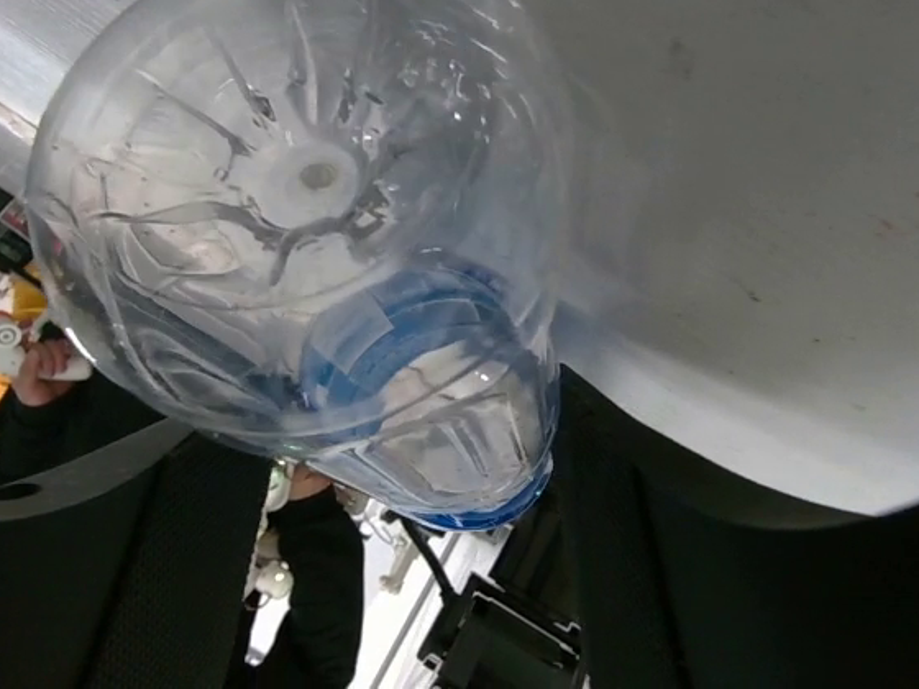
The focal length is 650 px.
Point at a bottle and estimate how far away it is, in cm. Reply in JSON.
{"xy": [294, 192], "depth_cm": 9.5}
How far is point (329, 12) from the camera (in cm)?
8.7
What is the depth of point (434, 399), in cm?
10.5
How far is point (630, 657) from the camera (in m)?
0.083
